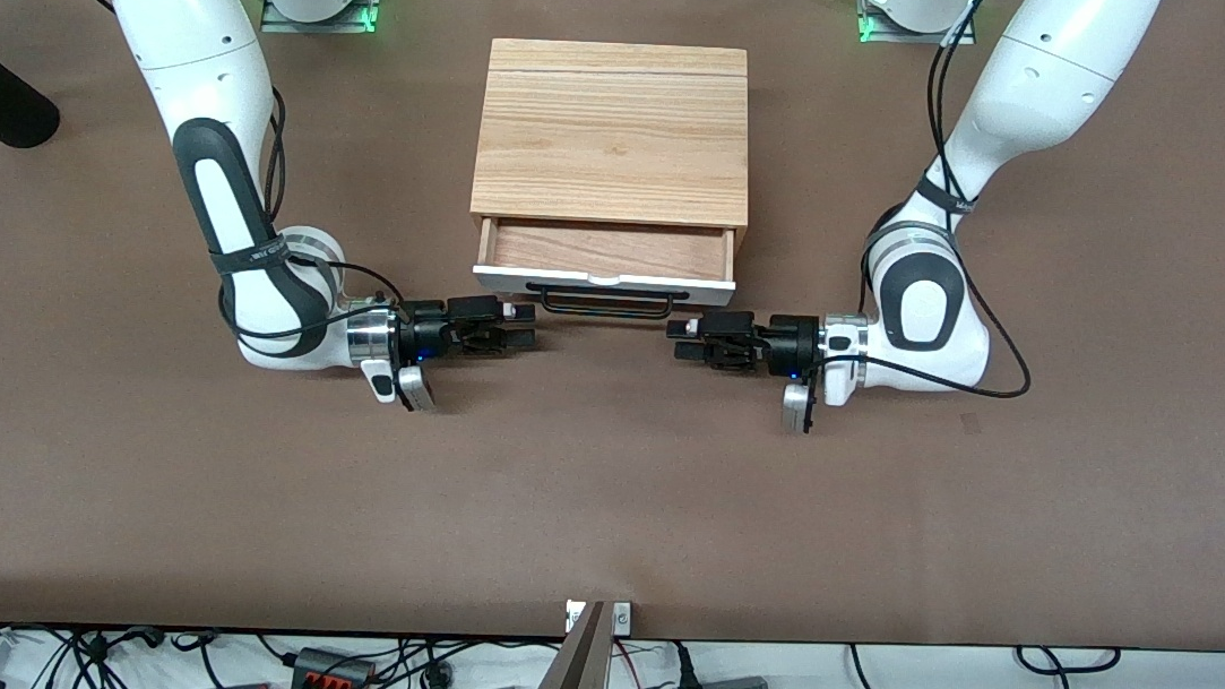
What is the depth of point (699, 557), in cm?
99.3
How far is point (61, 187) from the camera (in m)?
1.17
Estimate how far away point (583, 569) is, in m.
0.98
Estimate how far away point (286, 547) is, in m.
0.99
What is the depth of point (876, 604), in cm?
97.4
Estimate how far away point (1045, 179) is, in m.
1.17
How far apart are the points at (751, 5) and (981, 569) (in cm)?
94.8
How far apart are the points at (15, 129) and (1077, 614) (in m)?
1.70
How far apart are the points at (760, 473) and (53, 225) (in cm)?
114.0
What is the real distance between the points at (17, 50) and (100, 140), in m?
0.25
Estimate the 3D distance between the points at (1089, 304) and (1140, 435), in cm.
19.5
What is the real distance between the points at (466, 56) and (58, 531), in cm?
91.4
